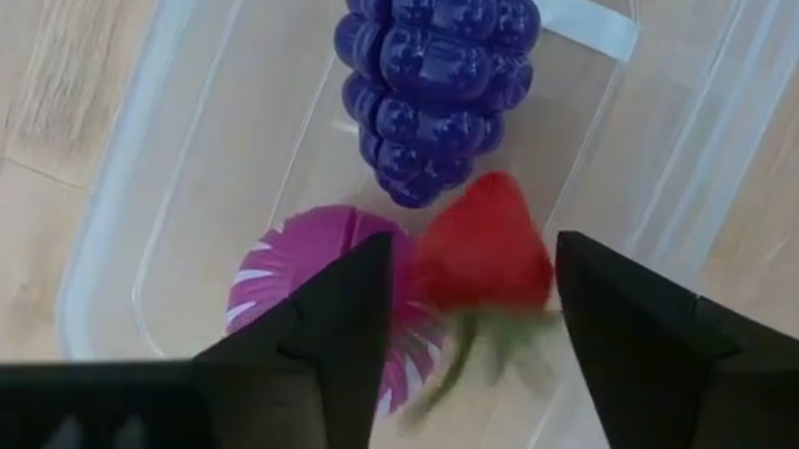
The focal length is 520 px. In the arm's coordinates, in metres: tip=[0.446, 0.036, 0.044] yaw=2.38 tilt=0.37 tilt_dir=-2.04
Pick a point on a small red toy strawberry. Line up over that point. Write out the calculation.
Small red toy strawberry: at (479, 252)
Going straight down, the gripper lands at: (480, 253)
Offset right in the picture ≈ 0.000 m
Offset up in the picture ≈ 0.000 m
Picture right, in the arm's axes = (cos(yaw), sin(yaw)) = (cos(2.38), sin(2.38)) = (-0.724, 0.690)
Picture up, in the arm's axes = (-sin(yaw), cos(yaw)) = (-0.690, -0.724)
Move = offset right × picture right + offset up × picture up = 0.000 × (-0.724, 0.690) + 0.000 × (-0.690, -0.724) = (0.000, 0.000) m
New position = tip + move = (0.446, 0.036) + (0.000, 0.000) = (0.446, 0.036) m
Distance to move = √(0.000² + 0.000²) = 0.000 m
Lined up before moving (within 0.02 m)? 0.000 < 0.02, so yes
